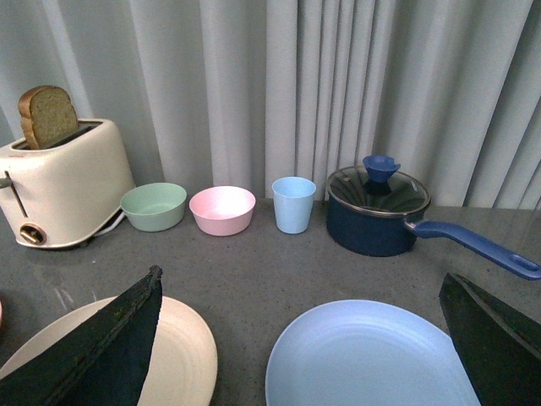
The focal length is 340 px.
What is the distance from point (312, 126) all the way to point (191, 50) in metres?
0.26

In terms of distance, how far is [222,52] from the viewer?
0.55 meters

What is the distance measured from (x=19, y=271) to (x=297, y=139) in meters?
0.51

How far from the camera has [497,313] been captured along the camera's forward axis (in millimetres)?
79

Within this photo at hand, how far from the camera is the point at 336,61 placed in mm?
550

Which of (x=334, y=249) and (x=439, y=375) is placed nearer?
(x=439, y=375)

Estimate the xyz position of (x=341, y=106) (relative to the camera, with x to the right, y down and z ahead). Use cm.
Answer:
(12.4, -17.6, 59.2)

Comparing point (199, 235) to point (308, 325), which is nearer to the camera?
point (308, 325)

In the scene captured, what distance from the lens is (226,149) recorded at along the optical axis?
64.5cm

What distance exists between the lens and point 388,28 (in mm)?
513

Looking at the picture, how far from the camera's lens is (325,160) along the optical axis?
653 mm

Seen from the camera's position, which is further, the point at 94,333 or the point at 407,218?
the point at 407,218

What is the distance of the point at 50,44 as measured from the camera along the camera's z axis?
0.61 m

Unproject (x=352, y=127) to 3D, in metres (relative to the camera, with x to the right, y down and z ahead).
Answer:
(0.147, -0.145, 0.610)

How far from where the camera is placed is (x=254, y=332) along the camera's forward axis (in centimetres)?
42.1

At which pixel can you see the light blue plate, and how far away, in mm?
(367, 359), 380 mm

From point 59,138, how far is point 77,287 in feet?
0.87

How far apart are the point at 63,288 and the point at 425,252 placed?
56.7 cm
